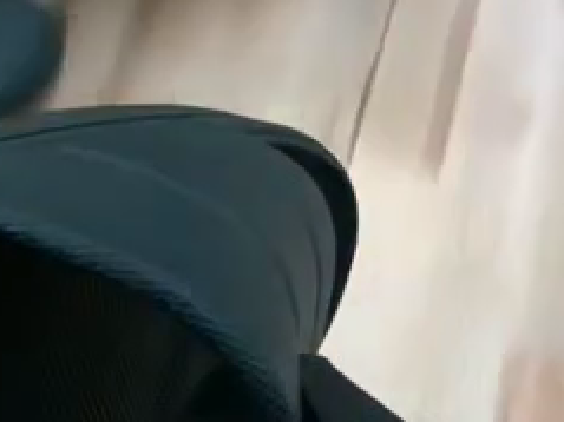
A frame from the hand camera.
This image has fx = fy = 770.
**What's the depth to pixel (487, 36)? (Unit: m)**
0.428

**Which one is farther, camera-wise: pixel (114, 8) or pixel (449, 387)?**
pixel (114, 8)

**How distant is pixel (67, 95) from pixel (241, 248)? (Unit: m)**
0.302

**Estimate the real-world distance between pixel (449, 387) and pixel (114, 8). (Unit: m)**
0.254

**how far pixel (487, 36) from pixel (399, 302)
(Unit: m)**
0.164

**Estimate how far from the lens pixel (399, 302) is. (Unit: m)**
0.352

